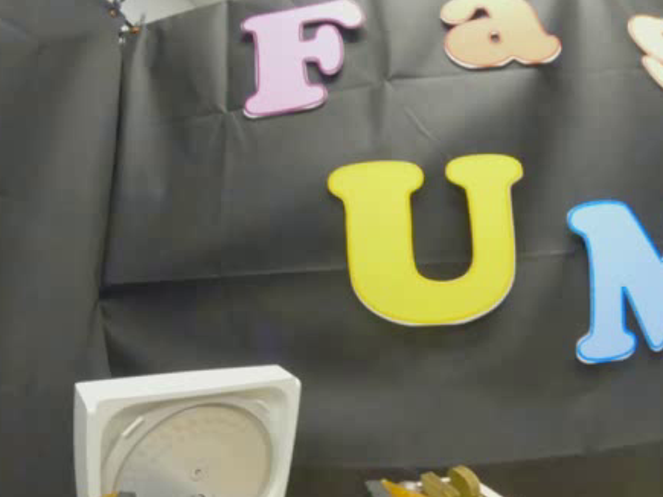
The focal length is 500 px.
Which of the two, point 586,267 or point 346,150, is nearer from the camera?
point 586,267

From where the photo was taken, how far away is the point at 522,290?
81.5 cm

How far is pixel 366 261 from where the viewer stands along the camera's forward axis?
870 mm

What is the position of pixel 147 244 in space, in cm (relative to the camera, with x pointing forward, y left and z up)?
(100.6, 40.0, 1.3)

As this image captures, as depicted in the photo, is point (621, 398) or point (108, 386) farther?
point (621, 398)

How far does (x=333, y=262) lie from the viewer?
2.931 feet

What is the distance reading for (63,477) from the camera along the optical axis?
73.6cm

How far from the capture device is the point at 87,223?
98.9cm

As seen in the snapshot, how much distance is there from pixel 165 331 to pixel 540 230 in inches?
30.06

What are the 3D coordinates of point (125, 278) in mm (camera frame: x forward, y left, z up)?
(995, 449, -71)

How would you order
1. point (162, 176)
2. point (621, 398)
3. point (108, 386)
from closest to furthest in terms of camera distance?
point (108, 386), point (621, 398), point (162, 176)

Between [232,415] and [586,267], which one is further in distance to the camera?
[586,267]

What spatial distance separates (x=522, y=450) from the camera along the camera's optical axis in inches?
29.52

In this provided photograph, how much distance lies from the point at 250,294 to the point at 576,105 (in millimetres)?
786

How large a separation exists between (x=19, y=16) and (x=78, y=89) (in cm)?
26.7

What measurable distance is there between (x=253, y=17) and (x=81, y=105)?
506 mm

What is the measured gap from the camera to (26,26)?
2.736 ft

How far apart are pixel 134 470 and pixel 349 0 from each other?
1.172m

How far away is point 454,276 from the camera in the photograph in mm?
842

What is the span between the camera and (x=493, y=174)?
84.5 cm

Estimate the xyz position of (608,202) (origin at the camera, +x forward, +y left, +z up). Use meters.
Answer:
(0.806, -0.525, 0.105)

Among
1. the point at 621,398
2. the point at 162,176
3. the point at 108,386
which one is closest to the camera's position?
the point at 108,386

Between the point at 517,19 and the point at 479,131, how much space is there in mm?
358
